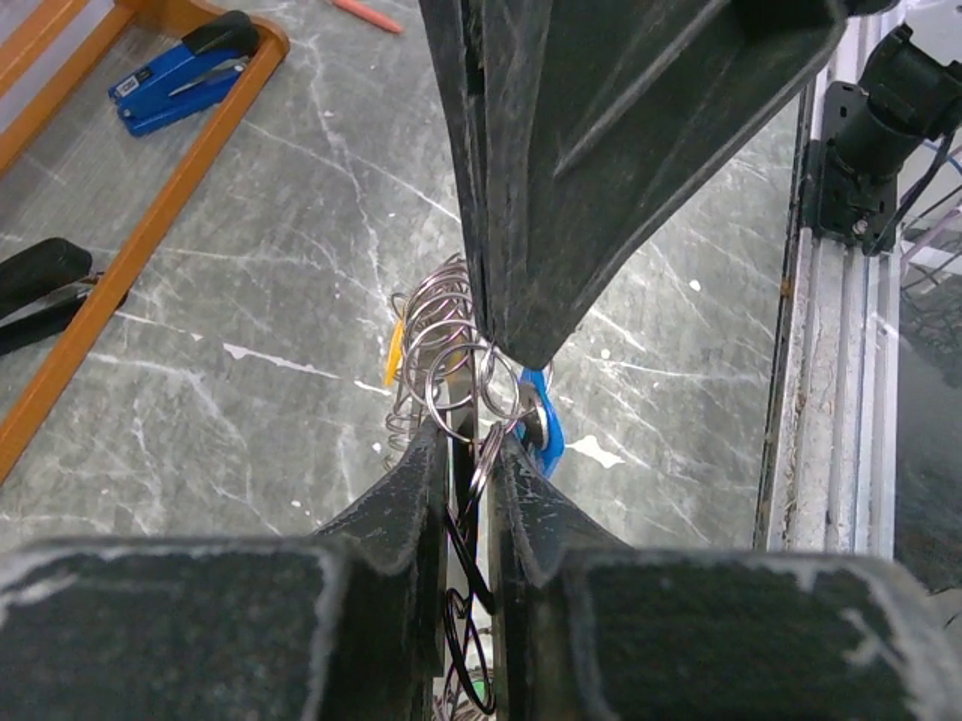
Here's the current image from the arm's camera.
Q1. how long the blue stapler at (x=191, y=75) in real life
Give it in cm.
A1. 14.9 cm

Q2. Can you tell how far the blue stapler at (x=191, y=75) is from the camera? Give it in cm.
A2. 54.6 cm

